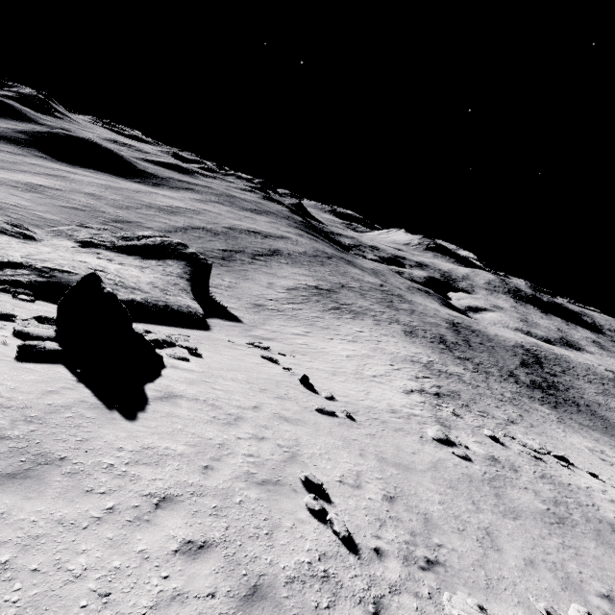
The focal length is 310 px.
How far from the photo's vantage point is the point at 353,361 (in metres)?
28.0

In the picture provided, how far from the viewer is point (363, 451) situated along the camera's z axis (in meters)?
11.2

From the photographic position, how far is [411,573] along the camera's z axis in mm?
6398

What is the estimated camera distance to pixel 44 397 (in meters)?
6.95

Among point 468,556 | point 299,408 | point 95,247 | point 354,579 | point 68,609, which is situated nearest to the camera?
point 68,609

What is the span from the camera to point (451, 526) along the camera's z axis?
28.8 ft

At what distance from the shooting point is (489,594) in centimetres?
679

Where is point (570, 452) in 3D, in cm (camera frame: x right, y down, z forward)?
(2073, 1141, 2425)

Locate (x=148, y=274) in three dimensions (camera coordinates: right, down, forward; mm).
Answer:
(-15580, -3248, 30125)

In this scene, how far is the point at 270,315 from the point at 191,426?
97.8 ft

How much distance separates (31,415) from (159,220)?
231 feet

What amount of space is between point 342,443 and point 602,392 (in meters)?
74.9

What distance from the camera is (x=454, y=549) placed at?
783 centimetres

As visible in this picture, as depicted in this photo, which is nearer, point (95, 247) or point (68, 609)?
point (68, 609)

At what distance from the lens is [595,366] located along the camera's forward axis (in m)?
78.2

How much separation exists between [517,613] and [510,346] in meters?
72.2

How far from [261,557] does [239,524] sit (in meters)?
0.74

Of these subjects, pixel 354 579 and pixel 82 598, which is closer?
pixel 82 598

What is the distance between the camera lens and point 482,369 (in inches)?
1823

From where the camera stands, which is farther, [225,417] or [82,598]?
[225,417]

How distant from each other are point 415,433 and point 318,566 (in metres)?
11.2

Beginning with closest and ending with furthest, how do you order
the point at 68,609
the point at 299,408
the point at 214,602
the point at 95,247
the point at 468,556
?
the point at 68,609 < the point at 214,602 < the point at 468,556 < the point at 299,408 < the point at 95,247

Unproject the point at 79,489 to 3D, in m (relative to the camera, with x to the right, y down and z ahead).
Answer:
(-3.76, 3.00, 5.07)
